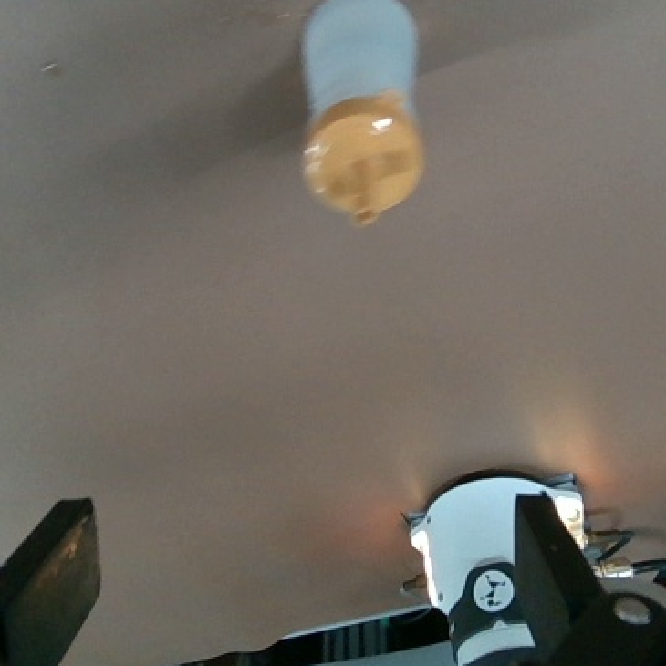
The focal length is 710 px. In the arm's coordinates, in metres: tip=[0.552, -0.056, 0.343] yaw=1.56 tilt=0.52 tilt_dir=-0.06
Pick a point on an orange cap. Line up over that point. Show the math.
Orange cap: pixel (364, 159)
Going straight down, the gripper lands at: (338, 125)
Offset right in the picture ≈ 0.012 m
Offset up in the picture ≈ -0.014 m
Picture right, in the arm's axes = (cos(yaw), sin(yaw)) = (cos(1.56), sin(1.56)) = (0.011, 1.000)
Picture up, in the arm's axes = (-sin(yaw), cos(yaw)) = (-1.000, 0.011)
Move = offset right × picture right + offset up × picture up = 0.012 × (0.011, 1.000) + (-0.014) × (-1.000, 0.011) = (0.014, 0.012) m
New position = tip + move = (0.552, -0.056) + (0.014, 0.012) = (0.566, -0.044) m
Distance to move = √(0.014² + 0.012²) = 0.018 m
Lined up to begin with (within 0.02 m)? 0.018 < 0.02, so yes
